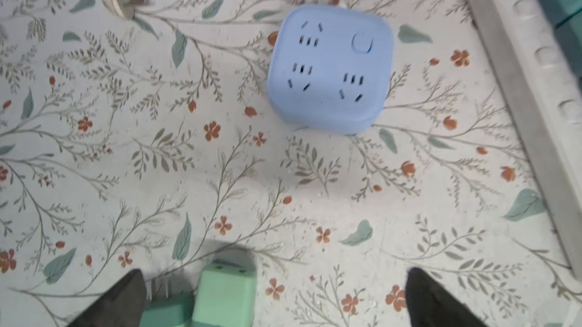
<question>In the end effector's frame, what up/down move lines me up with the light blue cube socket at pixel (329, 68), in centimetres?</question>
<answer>Up 3.6 centimeters.</answer>
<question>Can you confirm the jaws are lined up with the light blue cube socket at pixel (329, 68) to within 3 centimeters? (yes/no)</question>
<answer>No.</answer>
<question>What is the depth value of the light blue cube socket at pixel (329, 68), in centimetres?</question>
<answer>Approx. 21.6 centimeters.</answer>
